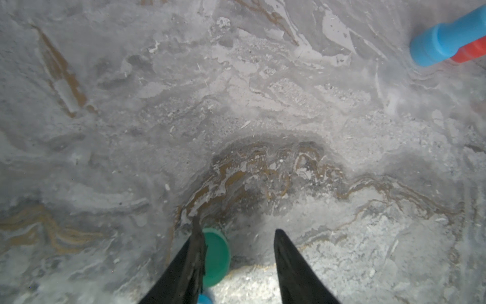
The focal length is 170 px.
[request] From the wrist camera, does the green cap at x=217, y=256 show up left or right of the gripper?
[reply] left
